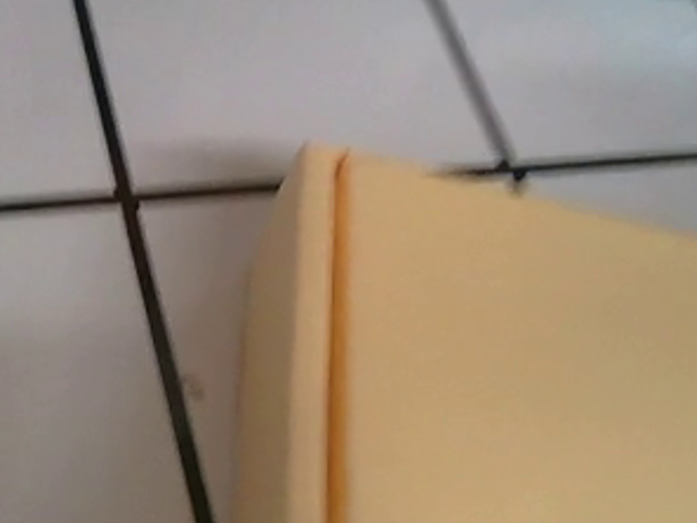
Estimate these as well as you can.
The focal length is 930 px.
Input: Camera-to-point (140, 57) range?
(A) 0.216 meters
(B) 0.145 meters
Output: A
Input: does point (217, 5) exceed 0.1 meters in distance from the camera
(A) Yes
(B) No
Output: A
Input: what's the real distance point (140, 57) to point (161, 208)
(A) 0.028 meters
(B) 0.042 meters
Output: B
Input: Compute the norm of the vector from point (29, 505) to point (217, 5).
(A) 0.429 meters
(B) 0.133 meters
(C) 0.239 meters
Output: B
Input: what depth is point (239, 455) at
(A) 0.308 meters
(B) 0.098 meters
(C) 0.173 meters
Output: C
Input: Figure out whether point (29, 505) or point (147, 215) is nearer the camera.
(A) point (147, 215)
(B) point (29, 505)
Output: B
